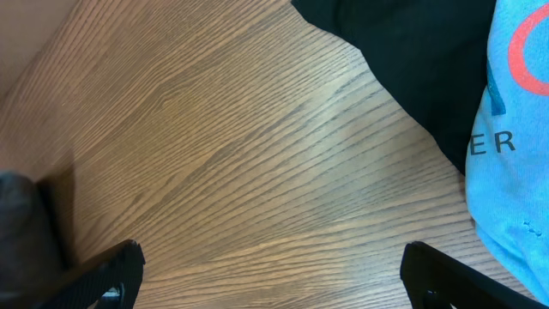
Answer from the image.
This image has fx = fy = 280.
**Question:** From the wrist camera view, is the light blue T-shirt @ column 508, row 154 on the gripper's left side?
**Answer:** no

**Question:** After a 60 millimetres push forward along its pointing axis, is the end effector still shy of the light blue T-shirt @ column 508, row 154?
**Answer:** yes

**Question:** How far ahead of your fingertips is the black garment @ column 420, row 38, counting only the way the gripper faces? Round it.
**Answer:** 15 centimetres

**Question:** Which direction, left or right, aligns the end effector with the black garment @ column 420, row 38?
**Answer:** right

